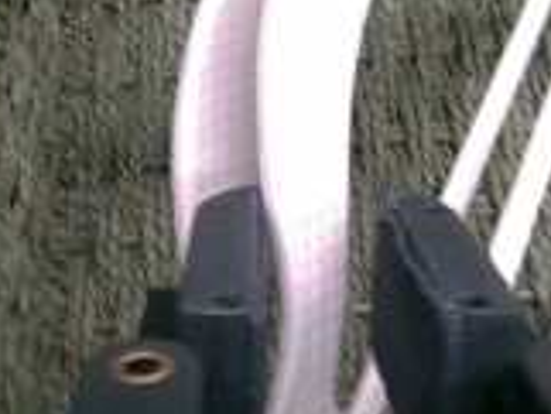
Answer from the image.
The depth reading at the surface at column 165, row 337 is 0.080 m.
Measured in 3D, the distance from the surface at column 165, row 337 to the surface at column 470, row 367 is 0.032 m.
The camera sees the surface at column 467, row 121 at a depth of 0.206 m.
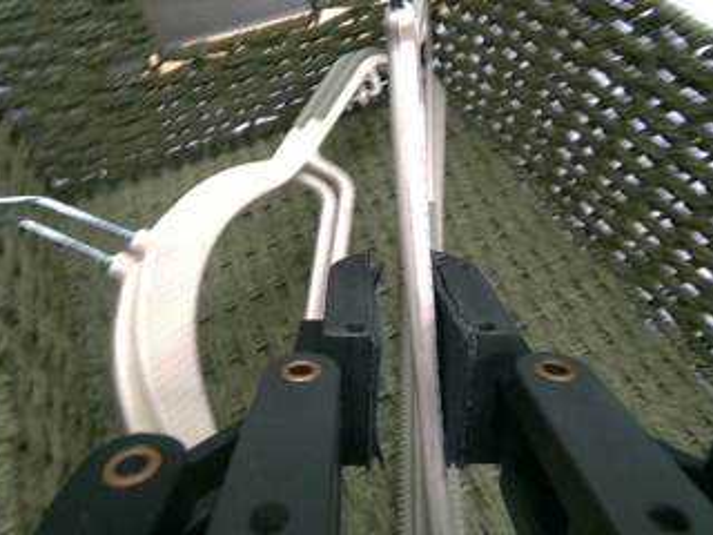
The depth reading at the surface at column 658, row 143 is 0.195 m.
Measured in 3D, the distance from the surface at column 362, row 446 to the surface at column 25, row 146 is 0.249 m.
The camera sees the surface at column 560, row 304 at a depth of 0.236 m.
